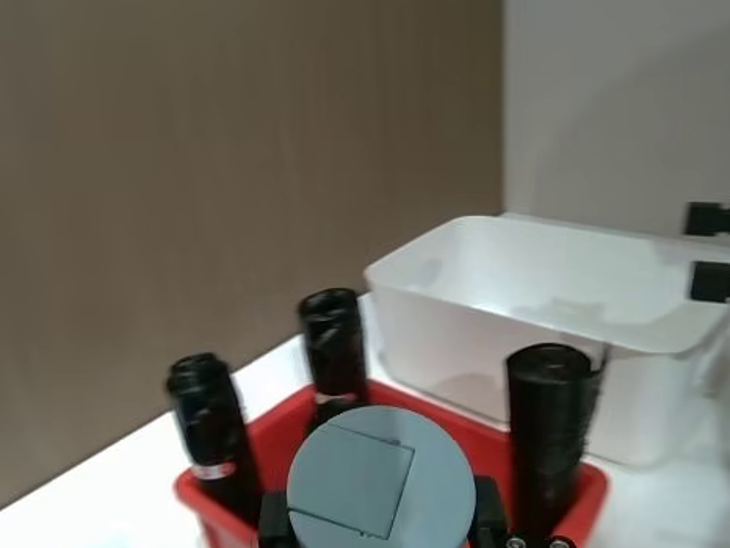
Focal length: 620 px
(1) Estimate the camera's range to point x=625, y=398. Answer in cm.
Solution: 44.9
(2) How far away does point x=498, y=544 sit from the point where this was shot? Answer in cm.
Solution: 15.8
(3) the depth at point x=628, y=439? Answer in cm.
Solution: 46.5
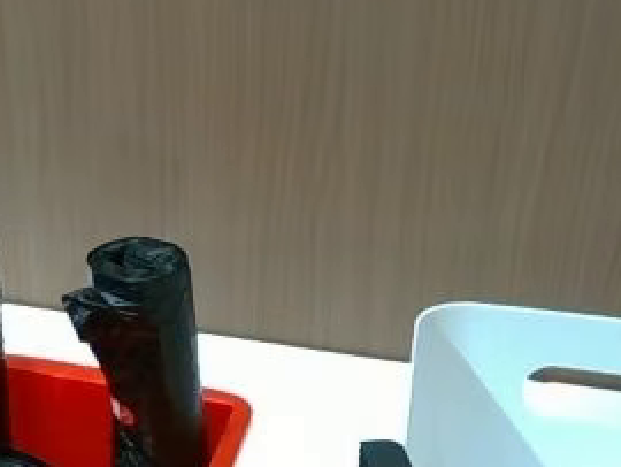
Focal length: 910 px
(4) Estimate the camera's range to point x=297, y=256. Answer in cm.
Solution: 64.0
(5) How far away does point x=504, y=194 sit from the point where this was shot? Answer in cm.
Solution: 60.2
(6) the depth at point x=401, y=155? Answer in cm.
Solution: 60.1
